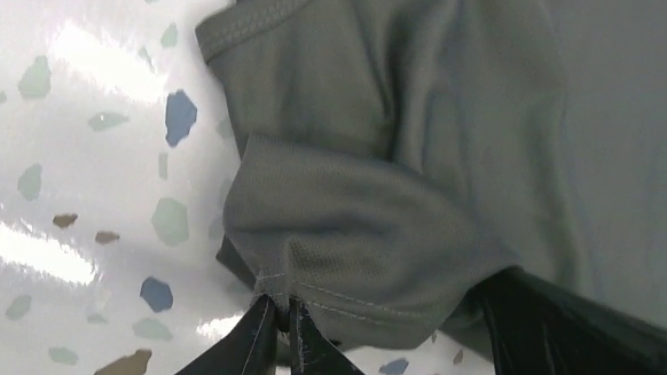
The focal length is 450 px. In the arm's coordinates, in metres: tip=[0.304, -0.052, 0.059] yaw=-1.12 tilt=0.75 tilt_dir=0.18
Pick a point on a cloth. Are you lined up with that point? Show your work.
Cloth: pixel (444, 127)
Going straight down, the gripper lands at: (282, 306)
Gap right in the image ≈ 0.085 m
Gap up in the image ≈ 0.066 m
Image right, in the arm's axes = (cos(yaw), sin(yaw)) = (cos(-1.12), sin(-1.12)) = (0.436, -0.900)
Image up, in the arm's axes = (-sin(yaw), cos(yaw)) = (0.900, 0.436)
Move = gap right · image right + gap up · image up = 0.085 · (0.436, -0.900) + 0.066 · (0.900, 0.436) = (0.096, -0.048) m
New position = tip + move = (0.304, -0.052) + (0.096, -0.048) = (0.400, -0.100) m
Distance to move = √(0.096² + (-0.048)²) = 0.107 m
Lined up (within 0.02 m)? 0.107 ≥ 0.02, so no
